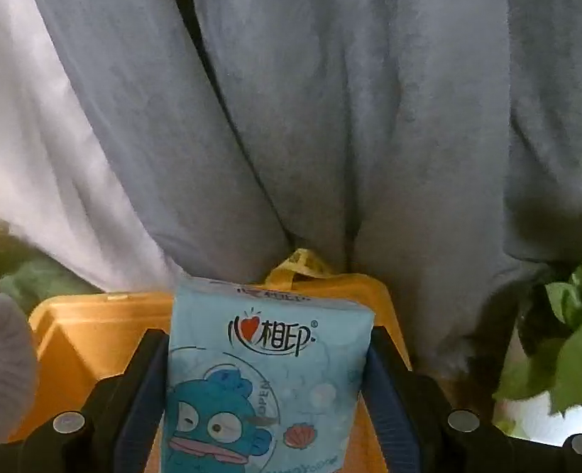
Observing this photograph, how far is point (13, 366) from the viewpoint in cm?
14.6

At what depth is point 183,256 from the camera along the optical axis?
42.9 centimetres

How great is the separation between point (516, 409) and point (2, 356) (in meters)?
0.281

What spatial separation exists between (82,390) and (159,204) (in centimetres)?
19.0

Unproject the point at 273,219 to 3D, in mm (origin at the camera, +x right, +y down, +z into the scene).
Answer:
(-13, -13, 331)

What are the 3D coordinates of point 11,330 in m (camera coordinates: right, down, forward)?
(-0.111, 0.039, 0.147)

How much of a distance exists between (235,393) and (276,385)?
1.0cm

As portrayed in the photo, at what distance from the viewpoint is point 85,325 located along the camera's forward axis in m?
0.339

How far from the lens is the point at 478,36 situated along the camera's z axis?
0.203 metres

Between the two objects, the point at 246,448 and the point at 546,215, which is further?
the point at 546,215

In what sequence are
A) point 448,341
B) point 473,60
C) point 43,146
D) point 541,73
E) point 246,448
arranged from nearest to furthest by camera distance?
point 246,448, point 473,60, point 541,73, point 43,146, point 448,341

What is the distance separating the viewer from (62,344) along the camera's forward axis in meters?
0.334

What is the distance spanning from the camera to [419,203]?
0.273 meters

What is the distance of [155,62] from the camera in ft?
0.767

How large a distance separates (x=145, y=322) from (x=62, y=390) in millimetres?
100

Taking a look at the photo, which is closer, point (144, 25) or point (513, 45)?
point (144, 25)

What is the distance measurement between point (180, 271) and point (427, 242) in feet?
0.835

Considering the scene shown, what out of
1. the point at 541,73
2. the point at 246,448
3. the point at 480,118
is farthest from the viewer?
the point at 541,73

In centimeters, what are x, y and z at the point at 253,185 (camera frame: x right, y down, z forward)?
(-2.6, -3.6, 30.7)

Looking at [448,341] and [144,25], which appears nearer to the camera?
[144,25]

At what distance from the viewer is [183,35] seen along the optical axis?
0.754ft

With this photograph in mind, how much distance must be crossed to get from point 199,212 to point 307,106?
10.8 cm

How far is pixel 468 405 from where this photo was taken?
1.246 ft
